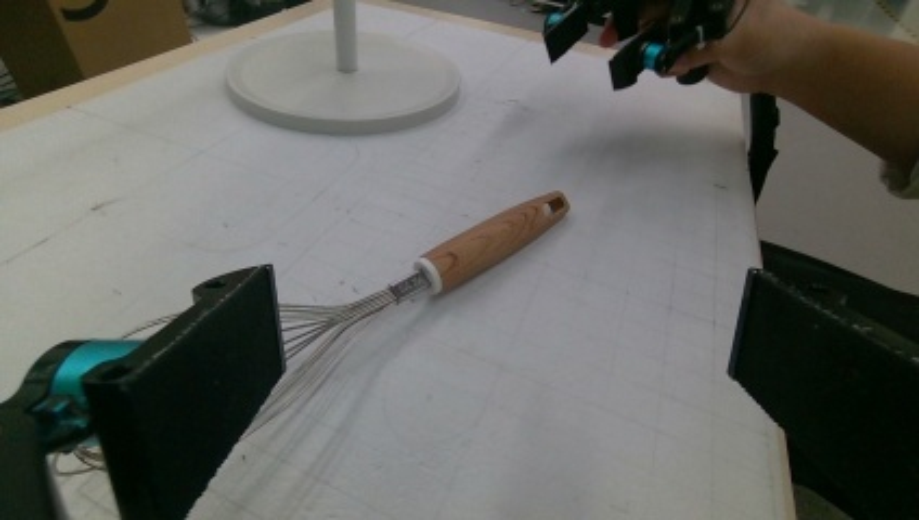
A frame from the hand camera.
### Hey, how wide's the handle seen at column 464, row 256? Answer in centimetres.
That'd be about 2.2 cm.

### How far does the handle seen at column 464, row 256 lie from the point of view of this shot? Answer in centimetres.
Around 24.7 cm.

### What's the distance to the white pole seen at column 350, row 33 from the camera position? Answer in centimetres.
About 40.9 cm.

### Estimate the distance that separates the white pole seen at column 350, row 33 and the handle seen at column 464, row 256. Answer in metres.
Around 0.273 m, point to point.

